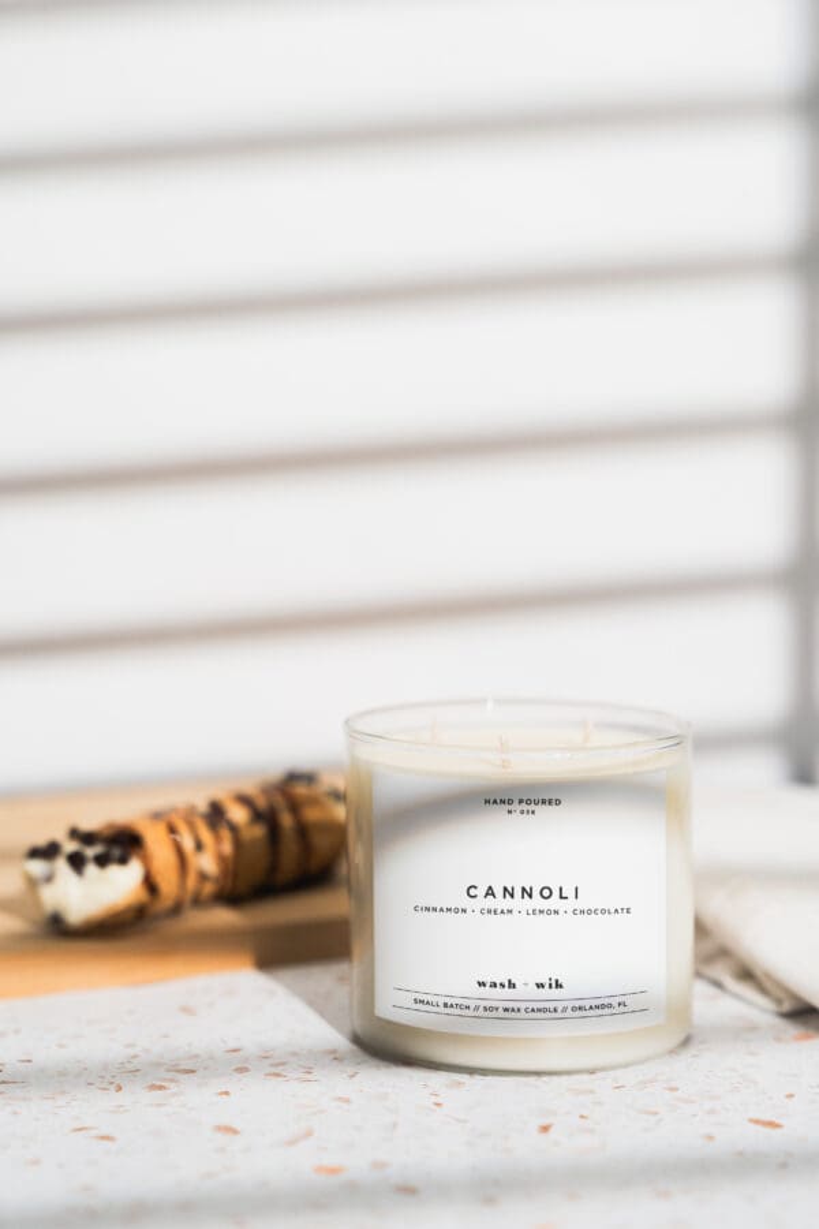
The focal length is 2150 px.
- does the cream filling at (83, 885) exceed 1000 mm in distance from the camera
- No.
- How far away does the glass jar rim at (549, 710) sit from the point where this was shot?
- 718 mm.
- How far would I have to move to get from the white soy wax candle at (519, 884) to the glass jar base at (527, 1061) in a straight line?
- 50 mm.
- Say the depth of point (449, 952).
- 598 mm.
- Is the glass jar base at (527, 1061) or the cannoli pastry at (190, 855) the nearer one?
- The glass jar base.
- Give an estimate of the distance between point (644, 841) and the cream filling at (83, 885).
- 194 mm.
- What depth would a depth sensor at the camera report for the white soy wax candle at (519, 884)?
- 594 mm.
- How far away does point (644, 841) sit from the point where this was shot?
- 604 mm.
